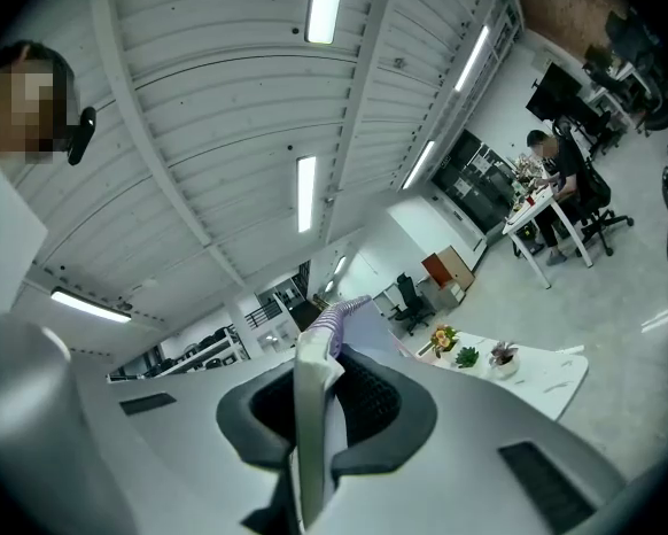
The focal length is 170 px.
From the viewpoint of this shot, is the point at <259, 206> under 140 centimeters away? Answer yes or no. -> No.
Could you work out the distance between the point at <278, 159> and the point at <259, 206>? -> 712 millimeters.
